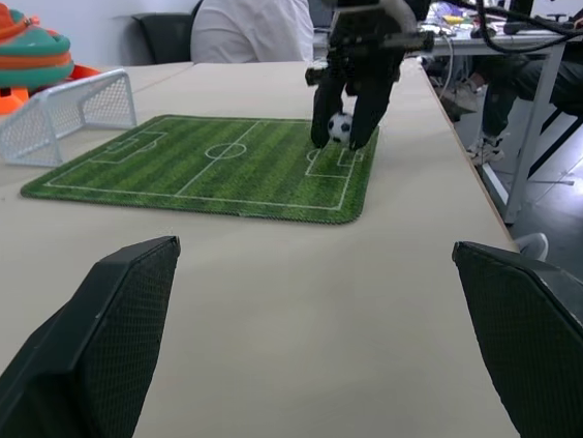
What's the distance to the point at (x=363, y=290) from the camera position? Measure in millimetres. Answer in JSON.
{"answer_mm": 178}
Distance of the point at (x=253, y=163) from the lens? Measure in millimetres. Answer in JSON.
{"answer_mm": 313}
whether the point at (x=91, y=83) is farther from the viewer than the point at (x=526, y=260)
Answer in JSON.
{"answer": true}
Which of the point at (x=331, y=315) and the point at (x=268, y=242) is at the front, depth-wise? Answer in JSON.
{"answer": "point at (x=331, y=315)"}
